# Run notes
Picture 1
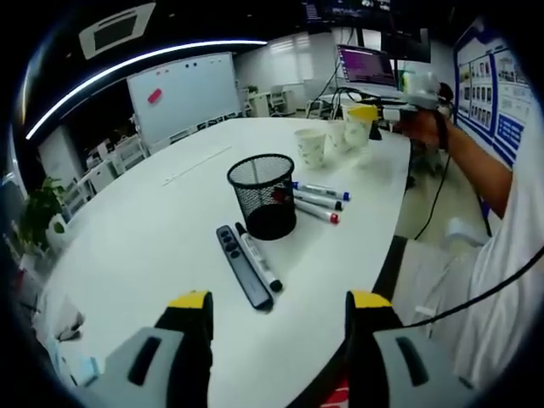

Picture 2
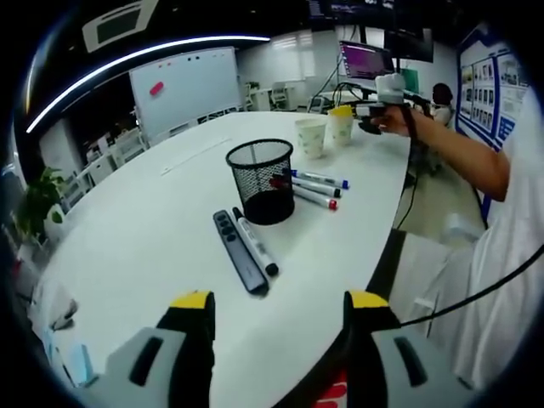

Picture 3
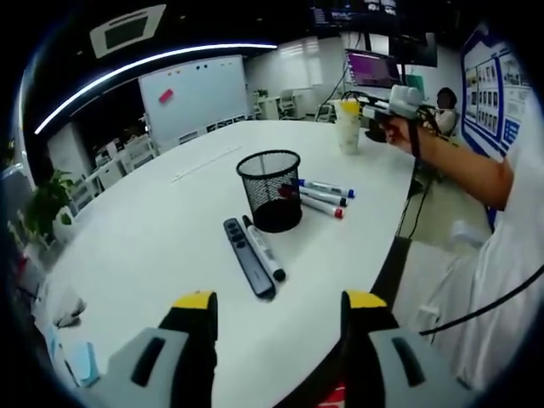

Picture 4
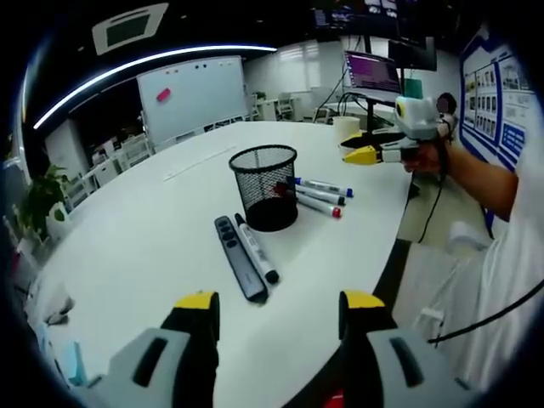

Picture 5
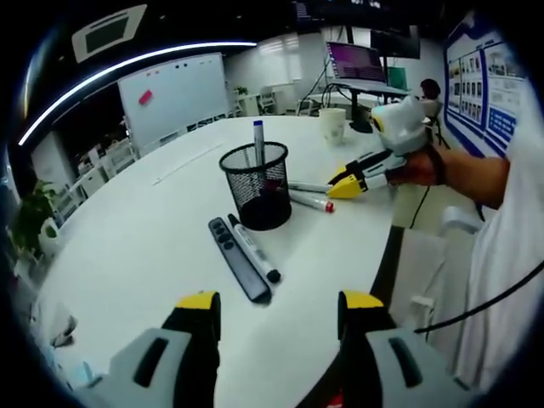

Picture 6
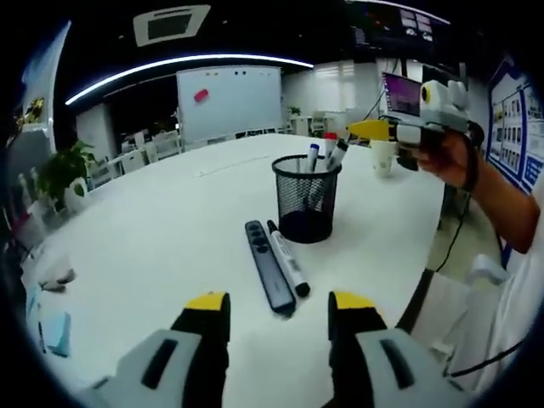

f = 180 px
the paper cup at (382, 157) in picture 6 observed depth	38.9 centimeters.
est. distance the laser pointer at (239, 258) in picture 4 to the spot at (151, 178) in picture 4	55.6 centimeters.
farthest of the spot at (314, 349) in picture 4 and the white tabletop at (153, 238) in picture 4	The white tabletop at (153, 238) in picture 4.
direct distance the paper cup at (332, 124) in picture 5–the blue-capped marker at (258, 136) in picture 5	26.9 centimeters.
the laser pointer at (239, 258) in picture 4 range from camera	20.1 centimeters.
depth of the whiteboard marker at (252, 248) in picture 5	21.0 centimeters.
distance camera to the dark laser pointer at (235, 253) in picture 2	20.8 centimeters.
